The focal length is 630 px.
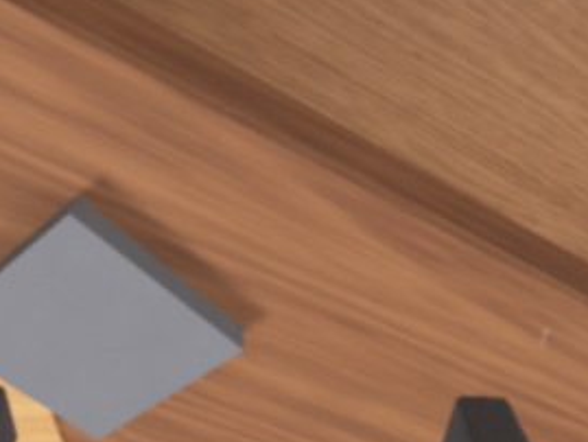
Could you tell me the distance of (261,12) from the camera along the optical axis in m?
0.921

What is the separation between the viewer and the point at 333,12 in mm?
928

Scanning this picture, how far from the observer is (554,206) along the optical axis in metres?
1.159

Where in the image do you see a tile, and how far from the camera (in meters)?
(88, 322), 0.173 meters

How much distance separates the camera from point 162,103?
0.144m

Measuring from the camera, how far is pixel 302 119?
6.57 inches

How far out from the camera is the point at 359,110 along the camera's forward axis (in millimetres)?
1026

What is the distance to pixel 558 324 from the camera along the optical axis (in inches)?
7.58
